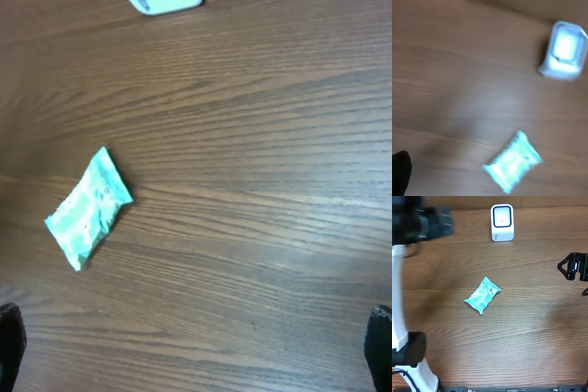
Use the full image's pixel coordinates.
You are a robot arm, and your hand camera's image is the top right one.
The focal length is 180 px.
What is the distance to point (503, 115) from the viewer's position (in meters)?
0.469

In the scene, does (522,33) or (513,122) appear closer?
(513,122)

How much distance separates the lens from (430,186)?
1.381ft

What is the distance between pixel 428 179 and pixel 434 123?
0.132 meters

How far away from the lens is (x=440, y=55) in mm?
463

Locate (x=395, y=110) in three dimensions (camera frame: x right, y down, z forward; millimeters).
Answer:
(-223, 29, 430)

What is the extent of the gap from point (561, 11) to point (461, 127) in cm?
45.5

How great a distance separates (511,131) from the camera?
1.529 feet

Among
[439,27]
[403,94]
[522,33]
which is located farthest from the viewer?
[522,33]

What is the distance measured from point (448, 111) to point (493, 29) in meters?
0.256

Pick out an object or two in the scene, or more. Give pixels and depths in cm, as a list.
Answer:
- packet [513, 160]: 43.2 cm
- scanner [564, 50]: 43.9 cm

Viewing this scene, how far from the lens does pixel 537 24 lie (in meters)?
0.517

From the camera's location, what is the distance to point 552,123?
1.599 ft

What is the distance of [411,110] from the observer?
0.435m

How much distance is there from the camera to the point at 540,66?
0.502m

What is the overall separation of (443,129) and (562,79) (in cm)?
35.8

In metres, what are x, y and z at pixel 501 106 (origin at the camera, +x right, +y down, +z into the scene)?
(0.030, 0.022, 0.470)

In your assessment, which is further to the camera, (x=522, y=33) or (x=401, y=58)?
(x=522, y=33)
